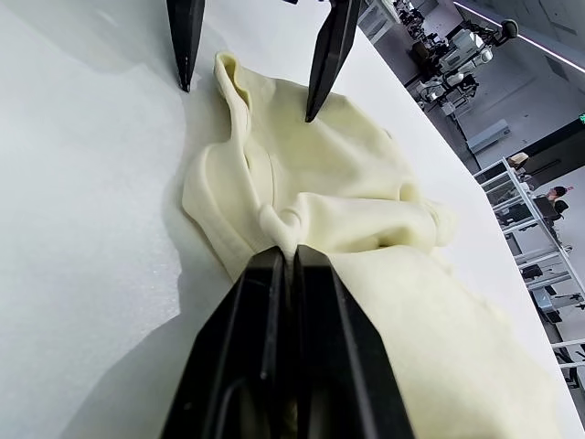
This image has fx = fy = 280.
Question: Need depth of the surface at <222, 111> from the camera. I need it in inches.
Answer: approx. 6.1 inches

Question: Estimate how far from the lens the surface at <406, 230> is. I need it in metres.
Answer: approx. 0.155 metres

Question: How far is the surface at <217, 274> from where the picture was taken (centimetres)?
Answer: approx. 10.4 centimetres

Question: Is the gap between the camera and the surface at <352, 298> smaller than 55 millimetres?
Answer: no

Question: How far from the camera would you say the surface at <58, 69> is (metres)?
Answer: approx. 0.101 metres

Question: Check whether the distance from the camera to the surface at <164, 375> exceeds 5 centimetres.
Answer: yes

